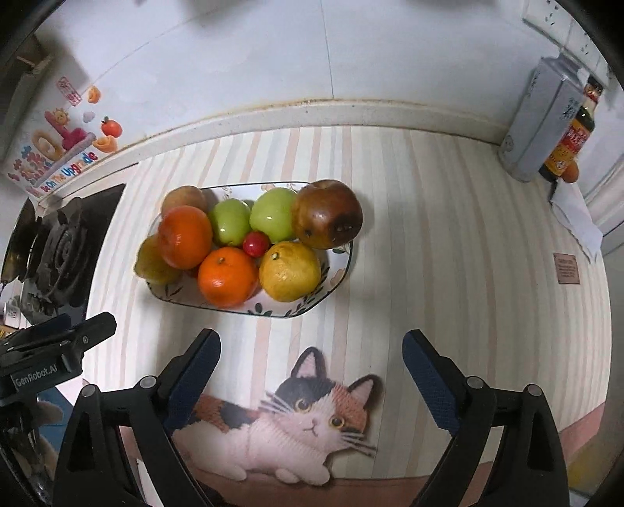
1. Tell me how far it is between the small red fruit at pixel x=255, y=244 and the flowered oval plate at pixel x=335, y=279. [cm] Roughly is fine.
Roughly 9 centimeters in a straight line.
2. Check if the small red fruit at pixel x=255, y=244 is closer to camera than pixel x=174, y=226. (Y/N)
N
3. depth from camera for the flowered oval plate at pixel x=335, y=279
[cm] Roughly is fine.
About 23 centimeters.
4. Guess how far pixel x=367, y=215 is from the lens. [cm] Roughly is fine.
It's 28 centimeters away.
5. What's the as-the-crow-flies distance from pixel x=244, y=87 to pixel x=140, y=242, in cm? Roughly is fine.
That's roughly 29 centimeters.
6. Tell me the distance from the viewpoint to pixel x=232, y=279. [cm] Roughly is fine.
The depth is 22 centimeters.
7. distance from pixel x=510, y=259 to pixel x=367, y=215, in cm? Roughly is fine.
That's roughly 20 centimeters.
